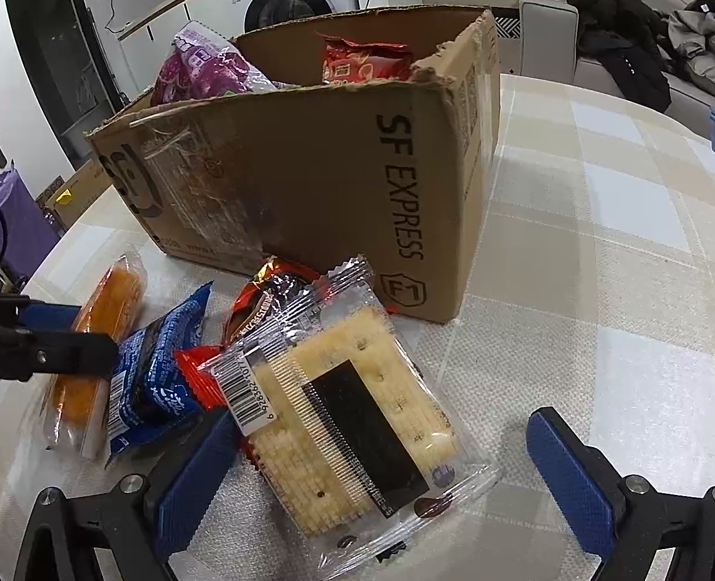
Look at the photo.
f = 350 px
- the spot at (481, 93) depth estimate (meters): 0.114
- the spot at (168, 390) camera depth (meters): 0.119
- the spot at (278, 537)/the spot at (623, 106) closer to camera: spot at (278, 537)
- lens-to-spot at (237, 472) distance (meters): 0.117
